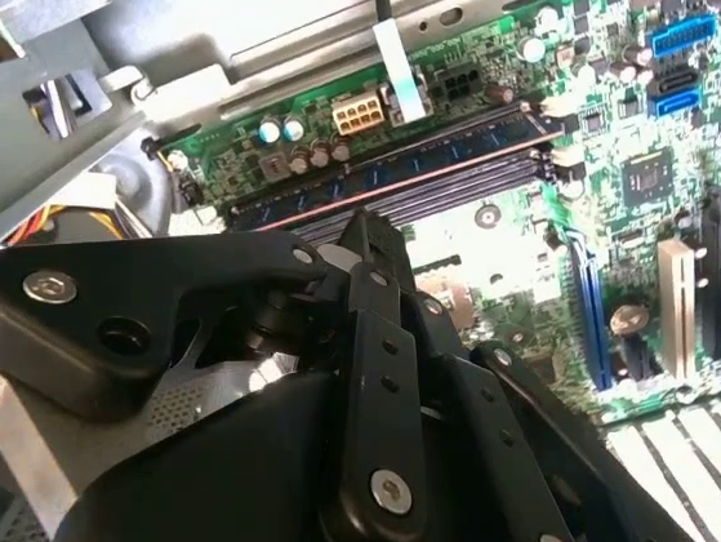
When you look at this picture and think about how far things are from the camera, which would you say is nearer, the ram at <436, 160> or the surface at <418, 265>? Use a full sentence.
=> The ram at <436, 160> and the surface at <418, 265> differ in depth, and the closer of them is the ram at <436, 160>.
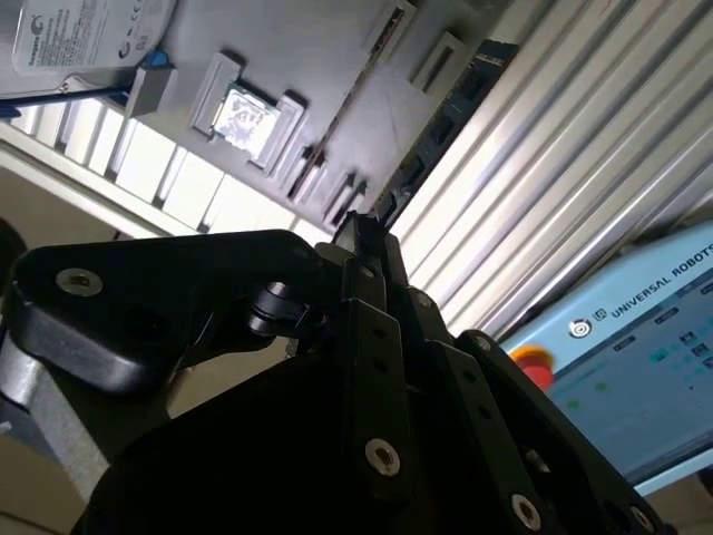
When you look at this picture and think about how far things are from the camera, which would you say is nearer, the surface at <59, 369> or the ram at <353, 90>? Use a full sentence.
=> The surface at <59, 369> and the ram at <353, 90> differ in depth, and the closer of them is the surface at <59, 369>.
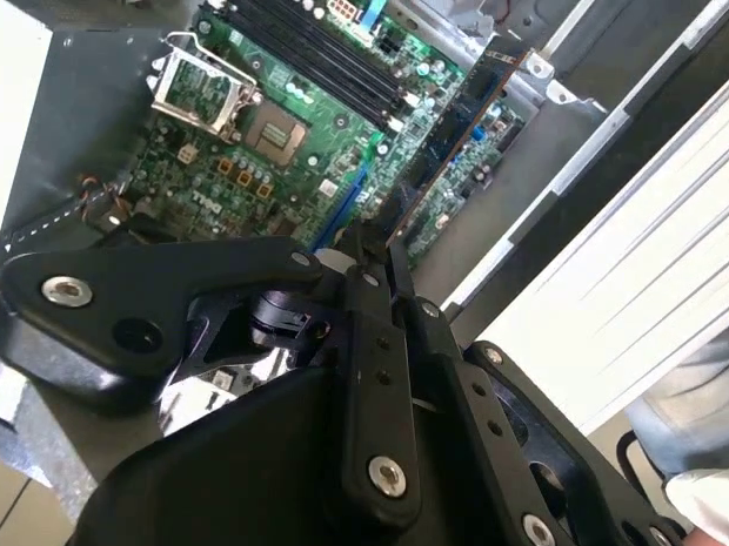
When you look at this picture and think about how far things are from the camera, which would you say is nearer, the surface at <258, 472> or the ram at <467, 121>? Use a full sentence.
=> The surface at <258, 472> and the ram at <467, 121> differ in depth, and the closer of them is the surface at <258, 472>.
